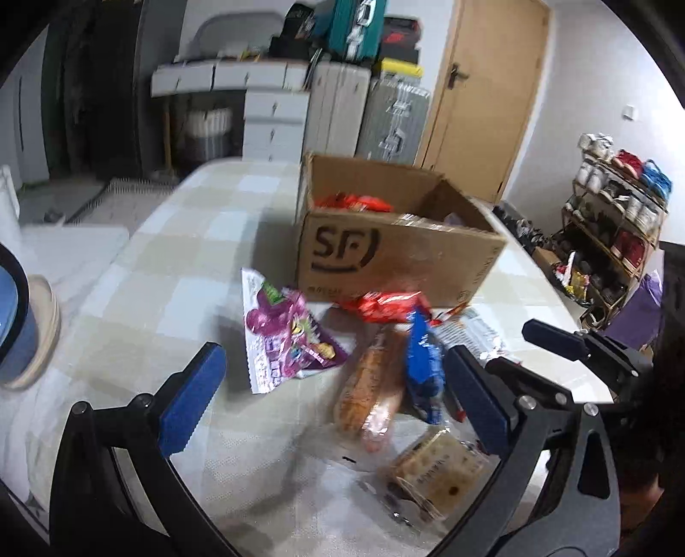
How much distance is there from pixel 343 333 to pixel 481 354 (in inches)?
5.10

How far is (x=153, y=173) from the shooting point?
1.541m

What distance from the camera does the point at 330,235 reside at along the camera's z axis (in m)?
0.204

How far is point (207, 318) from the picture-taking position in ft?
0.768

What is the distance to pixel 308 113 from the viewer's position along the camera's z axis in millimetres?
1311

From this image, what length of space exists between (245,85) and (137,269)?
4.612 feet

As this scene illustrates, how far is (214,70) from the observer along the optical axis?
1.066 metres

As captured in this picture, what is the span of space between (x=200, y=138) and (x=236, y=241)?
1.452 m

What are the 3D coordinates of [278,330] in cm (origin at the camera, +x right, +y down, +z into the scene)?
(-3.7, 4.0, 17.2)

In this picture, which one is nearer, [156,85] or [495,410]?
[495,410]

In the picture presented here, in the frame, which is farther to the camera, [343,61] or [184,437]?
[343,61]

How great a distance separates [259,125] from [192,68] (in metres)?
0.586

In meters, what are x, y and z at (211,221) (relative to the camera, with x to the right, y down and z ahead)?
(-0.181, -0.073, 0.362)

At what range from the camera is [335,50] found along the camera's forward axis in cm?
110.5

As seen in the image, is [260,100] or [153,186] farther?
[153,186]

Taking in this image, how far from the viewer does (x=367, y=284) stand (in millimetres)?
239

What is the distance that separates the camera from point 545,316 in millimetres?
322

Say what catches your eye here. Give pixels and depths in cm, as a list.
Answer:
- purple bag (283, 339): 17.1 cm
